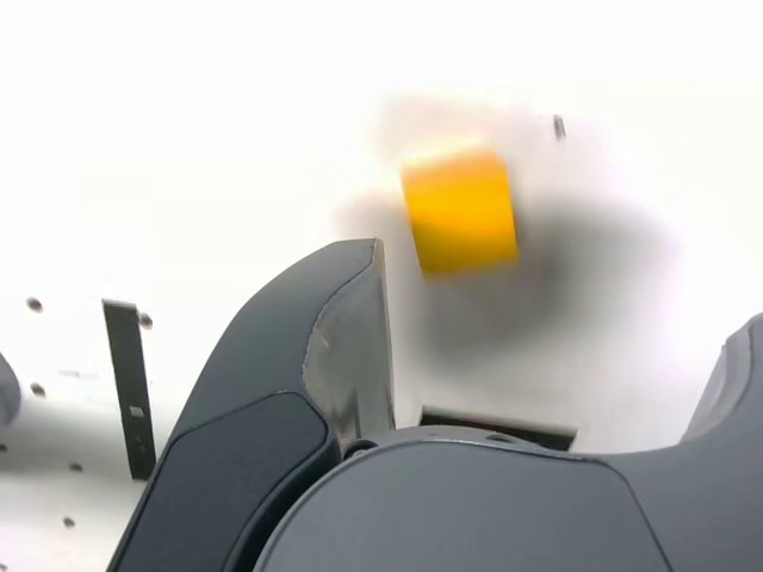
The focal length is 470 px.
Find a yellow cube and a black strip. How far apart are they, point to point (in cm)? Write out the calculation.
Yellow cube: pixel (457, 191), depth: about 18.4 cm
Black strip: pixel (123, 328), depth: about 26.7 cm
Gap in the image plane: about 18.9 cm
Depth gap = 26.7 - 18.4 = 8.3 cm
Distance = sqrt(gap in the image plane^2 + depth gap^2) = sqrt(18.9^2 + 8.3^2) = 20.6 cm
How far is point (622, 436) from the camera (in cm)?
28.4
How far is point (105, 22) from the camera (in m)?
0.194
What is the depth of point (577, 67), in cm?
19.1
